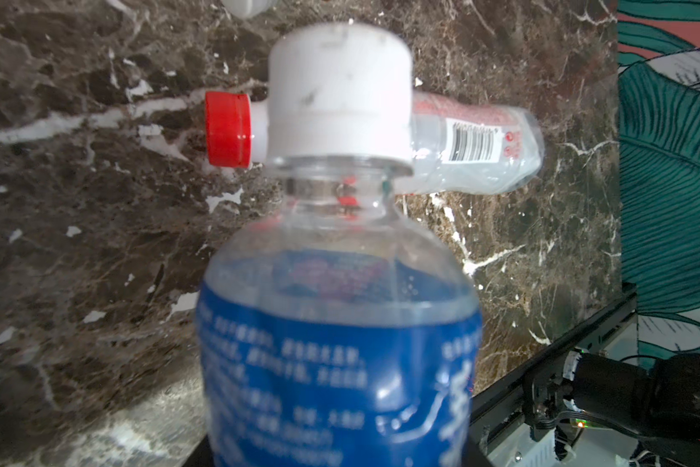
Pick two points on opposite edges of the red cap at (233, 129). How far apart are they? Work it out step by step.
Actual size ≈ 1.7 cm
Edge pixels: (206, 129), (250, 129)
Apparent size = 250 - 206 = 44 px
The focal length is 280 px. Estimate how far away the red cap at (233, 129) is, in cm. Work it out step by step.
Depth = focal length · actual size / apparent size = 280 · 1.7 / 44 = 10.8 cm
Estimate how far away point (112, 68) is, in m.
0.121
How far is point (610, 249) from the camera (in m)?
0.444
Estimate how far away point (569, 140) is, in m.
0.361
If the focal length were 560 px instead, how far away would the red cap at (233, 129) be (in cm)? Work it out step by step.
Depth = focal length · actual size / apparent size = 560 · 1.7 / 44 = 21.6 cm
